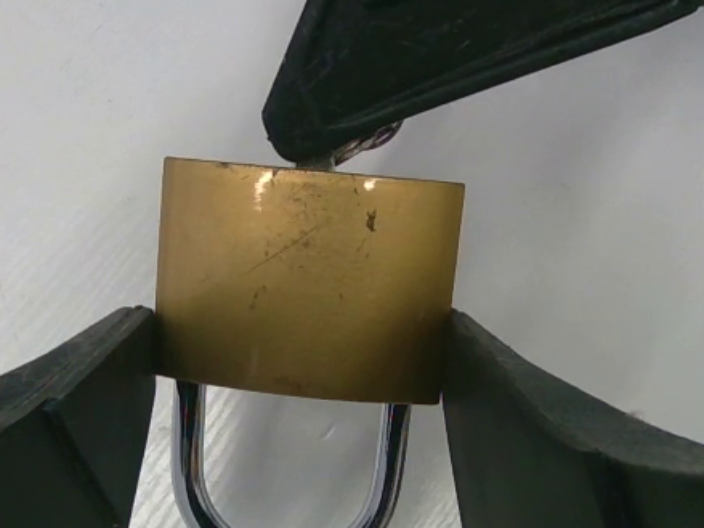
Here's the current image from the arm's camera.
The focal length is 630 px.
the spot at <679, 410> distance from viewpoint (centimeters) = 24
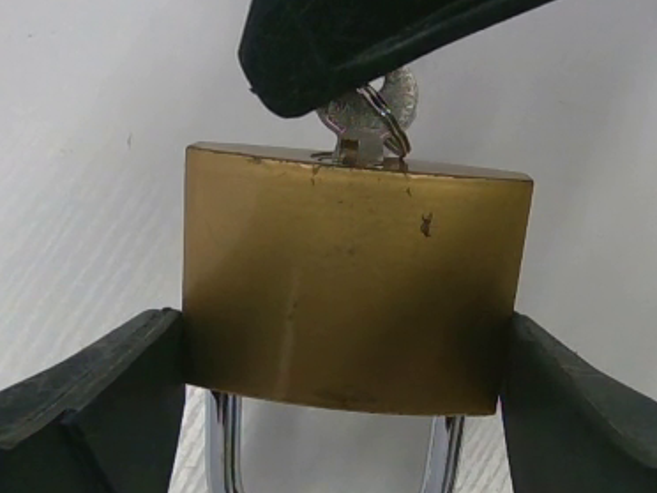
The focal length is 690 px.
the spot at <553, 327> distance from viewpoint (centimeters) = 23
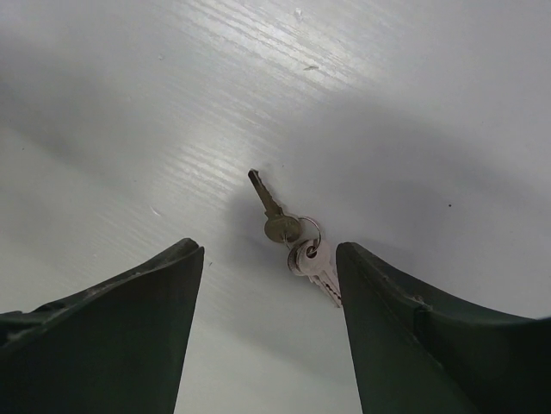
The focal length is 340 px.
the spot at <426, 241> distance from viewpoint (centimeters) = 17
